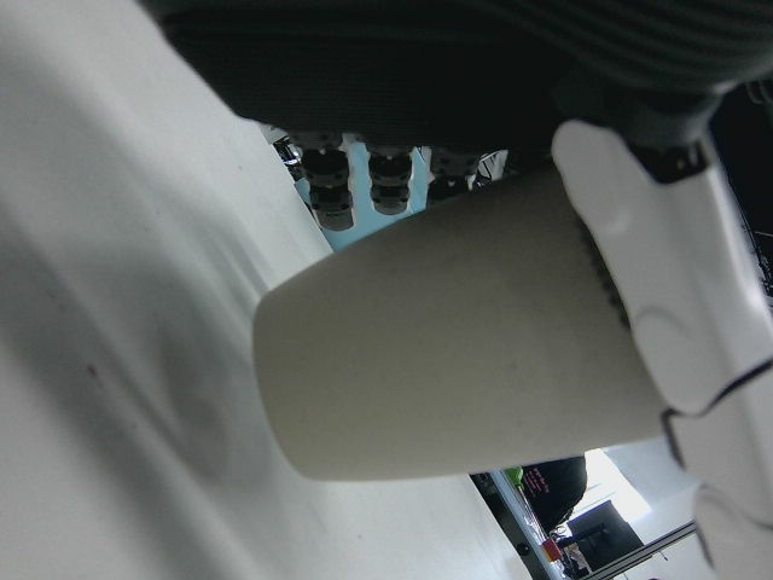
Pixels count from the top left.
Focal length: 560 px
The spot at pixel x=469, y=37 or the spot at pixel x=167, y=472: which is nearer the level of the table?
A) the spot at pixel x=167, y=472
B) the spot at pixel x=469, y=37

A

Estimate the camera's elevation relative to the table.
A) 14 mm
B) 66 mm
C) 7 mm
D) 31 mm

B

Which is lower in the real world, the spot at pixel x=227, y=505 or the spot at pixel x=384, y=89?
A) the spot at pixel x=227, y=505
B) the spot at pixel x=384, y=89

A

